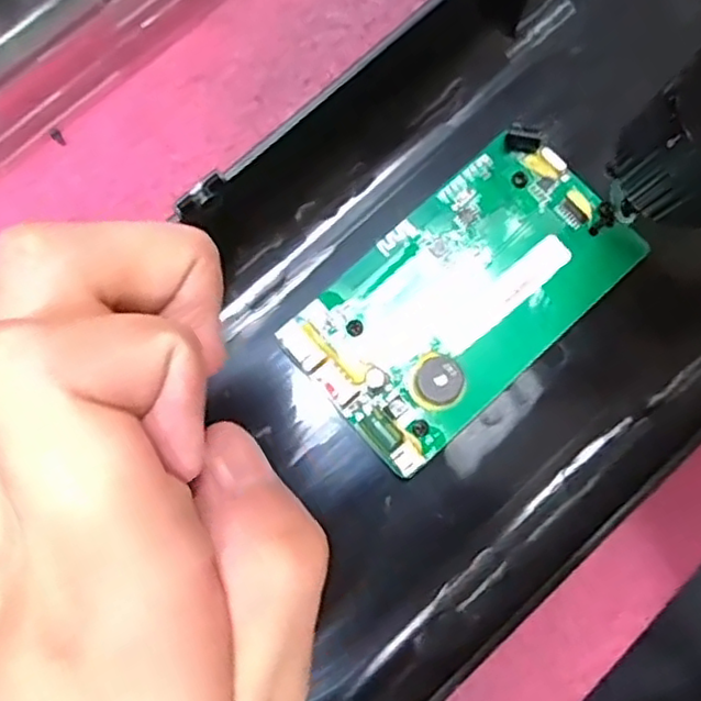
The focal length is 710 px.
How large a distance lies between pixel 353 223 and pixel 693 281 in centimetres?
15.0

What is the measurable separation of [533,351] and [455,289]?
0.03 meters

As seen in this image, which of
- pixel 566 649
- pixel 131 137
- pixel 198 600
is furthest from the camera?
pixel 131 137

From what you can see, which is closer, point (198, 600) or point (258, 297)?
point (198, 600)

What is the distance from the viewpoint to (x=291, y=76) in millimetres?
245

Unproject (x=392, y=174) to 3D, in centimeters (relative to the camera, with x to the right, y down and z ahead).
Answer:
(1.4, -5.9, 23.8)

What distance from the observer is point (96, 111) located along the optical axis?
24.4cm

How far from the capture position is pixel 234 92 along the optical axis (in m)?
0.24

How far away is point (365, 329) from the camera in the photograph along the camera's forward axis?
0.22 metres

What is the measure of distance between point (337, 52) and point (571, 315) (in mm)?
122

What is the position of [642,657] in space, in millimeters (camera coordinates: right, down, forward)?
(151, 159, 367)

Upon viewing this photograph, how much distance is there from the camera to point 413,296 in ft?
0.74

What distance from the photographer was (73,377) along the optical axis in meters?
0.09

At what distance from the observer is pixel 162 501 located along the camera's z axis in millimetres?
103

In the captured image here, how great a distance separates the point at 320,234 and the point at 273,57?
68 millimetres

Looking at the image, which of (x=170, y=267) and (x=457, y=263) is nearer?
(x=170, y=267)

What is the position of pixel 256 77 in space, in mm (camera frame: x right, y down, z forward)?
(-32, -94, 245)

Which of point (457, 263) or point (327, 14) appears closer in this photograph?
point (457, 263)

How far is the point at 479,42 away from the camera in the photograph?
24.3 centimetres

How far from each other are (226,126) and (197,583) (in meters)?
0.17

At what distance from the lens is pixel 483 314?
8.79 inches

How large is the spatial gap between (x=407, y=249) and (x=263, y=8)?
104 mm

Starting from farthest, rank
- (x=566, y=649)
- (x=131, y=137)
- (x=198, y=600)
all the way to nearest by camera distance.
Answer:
(x=131, y=137)
(x=566, y=649)
(x=198, y=600)
